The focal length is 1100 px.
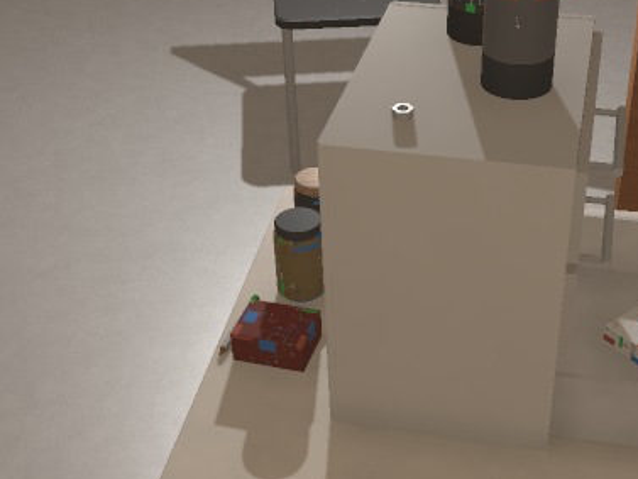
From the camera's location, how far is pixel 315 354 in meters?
1.369

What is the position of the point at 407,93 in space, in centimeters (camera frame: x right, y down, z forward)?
(9.2, -15.3, 114.7)

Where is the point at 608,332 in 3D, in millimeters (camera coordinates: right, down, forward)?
(355, 114, 1329)

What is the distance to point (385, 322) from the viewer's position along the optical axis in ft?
3.832

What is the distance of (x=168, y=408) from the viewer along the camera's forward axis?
2314mm

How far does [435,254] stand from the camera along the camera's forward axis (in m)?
1.102

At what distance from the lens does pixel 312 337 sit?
1355mm

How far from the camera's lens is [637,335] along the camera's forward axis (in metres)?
1.308

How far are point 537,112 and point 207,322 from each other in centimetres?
155.3

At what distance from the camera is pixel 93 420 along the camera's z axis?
7.531 ft

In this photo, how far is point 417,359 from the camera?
1.186 metres

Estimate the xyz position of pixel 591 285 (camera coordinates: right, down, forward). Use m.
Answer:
(0.362, 0.061, 1.440)

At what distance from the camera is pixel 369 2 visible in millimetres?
2895

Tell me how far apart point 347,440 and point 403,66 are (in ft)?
1.388
